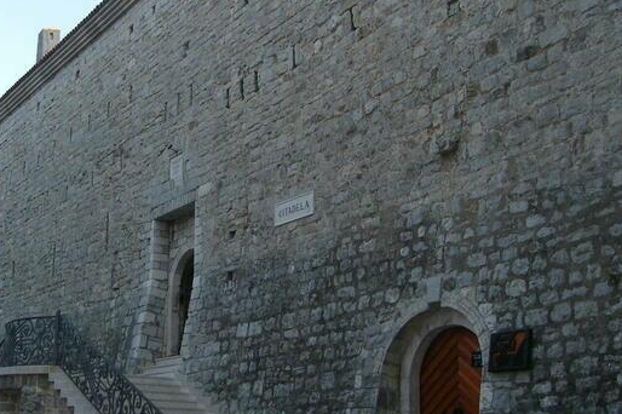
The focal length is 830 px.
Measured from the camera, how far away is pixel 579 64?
27.4ft

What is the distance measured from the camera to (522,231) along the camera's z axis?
841cm

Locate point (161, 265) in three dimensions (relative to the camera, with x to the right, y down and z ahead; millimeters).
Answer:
(-2577, 1008, 14156)

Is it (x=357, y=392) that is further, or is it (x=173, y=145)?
(x=173, y=145)

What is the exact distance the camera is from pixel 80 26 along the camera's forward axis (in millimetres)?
18123

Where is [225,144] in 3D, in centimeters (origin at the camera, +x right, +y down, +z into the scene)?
(-133, -96, 1295)

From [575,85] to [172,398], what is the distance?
669 centimetres

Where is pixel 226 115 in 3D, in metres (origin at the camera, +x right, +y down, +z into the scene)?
(-1.33, -1.42, 13.08)

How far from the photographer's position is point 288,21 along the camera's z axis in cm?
1231

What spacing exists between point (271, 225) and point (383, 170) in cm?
215

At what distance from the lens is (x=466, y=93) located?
30.7 feet

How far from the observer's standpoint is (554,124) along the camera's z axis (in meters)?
8.42

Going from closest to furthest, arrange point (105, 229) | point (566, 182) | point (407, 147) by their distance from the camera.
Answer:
1. point (566, 182)
2. point (407, 147)
3. point (105, 229)

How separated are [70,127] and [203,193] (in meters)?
6.52

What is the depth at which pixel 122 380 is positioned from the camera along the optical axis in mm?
9922

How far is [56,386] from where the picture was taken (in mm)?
11253

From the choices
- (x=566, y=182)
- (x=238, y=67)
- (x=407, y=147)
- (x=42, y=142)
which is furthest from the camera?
(x=42, y=142)

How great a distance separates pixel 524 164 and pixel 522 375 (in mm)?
2082

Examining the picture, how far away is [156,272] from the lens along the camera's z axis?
1407cm

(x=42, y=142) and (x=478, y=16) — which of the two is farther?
(x=42, y=142)

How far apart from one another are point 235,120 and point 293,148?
164 centimetres

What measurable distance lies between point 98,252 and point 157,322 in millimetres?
2909

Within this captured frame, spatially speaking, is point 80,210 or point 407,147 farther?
point 80,210
